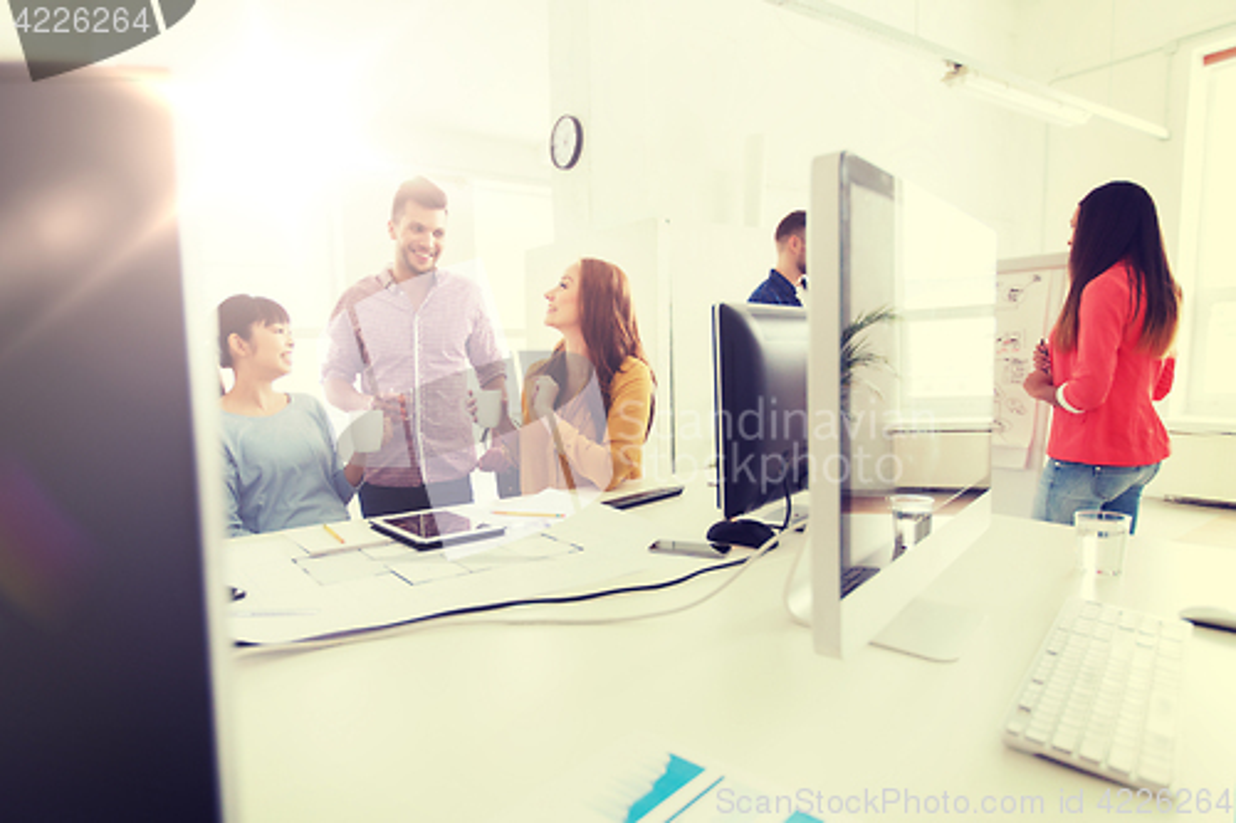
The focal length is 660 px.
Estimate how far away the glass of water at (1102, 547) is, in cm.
102.7
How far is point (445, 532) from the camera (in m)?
1.186
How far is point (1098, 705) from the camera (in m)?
0.604
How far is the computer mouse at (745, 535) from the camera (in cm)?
115.6
